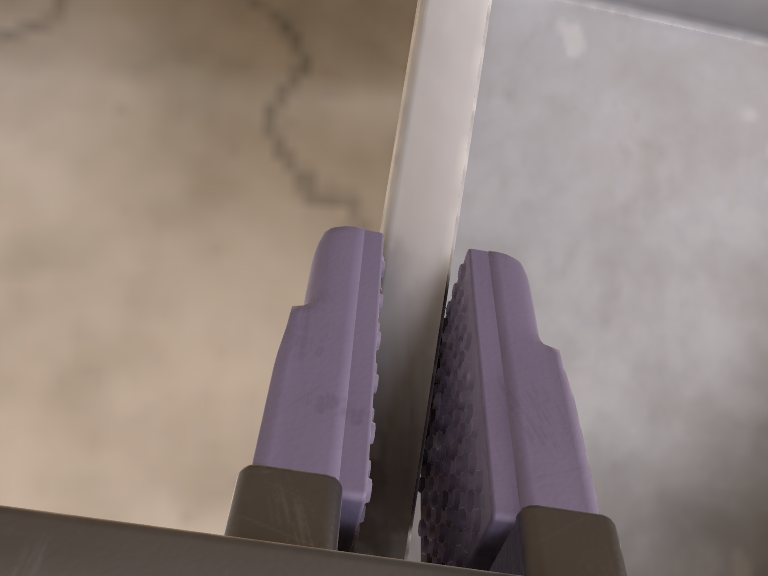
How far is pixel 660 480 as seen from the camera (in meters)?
0.306

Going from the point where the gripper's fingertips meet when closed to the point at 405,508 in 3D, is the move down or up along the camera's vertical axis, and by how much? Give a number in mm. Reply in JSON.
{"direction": "down", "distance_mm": 31}

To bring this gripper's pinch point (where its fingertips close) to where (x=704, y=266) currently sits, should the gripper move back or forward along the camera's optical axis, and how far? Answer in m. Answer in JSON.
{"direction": "forward", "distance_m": 0.187}

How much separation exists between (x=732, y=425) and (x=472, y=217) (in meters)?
0.147

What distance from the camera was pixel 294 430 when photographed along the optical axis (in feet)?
0.271

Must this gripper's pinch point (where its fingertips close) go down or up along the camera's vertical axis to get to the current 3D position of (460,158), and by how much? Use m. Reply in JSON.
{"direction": "up", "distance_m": 0.029}

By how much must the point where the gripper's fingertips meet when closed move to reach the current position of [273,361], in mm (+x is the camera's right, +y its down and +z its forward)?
(-98, 57, 470)

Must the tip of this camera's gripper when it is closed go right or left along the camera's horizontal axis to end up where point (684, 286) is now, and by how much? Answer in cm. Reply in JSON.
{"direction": "right", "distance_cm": 13.0}

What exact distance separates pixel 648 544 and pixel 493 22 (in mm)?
238

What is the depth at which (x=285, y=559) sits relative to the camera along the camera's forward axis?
64 mm

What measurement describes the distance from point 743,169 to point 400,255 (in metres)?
0.263

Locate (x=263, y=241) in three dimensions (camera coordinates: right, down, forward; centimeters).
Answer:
(-10.4, -4.0, 61.1)

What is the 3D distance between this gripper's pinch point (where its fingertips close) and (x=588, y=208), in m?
0.207

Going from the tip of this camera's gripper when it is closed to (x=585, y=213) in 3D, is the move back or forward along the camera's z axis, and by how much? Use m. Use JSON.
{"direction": "forward", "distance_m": 0.183}

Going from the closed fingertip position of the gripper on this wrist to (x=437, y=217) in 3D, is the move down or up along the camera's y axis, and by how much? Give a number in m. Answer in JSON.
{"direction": "up", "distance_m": 0.018}

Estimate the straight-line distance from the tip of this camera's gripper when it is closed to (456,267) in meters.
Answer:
0.177

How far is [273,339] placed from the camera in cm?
60.3

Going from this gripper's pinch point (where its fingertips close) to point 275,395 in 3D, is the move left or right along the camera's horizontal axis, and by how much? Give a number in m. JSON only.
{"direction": "left", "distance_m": 0.017}

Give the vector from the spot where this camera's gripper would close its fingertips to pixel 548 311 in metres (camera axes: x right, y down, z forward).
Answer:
(0.068, 0.004, 0.176)

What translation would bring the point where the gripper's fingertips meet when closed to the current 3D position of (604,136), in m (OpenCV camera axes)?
(0.096, -0.074, 0.187)
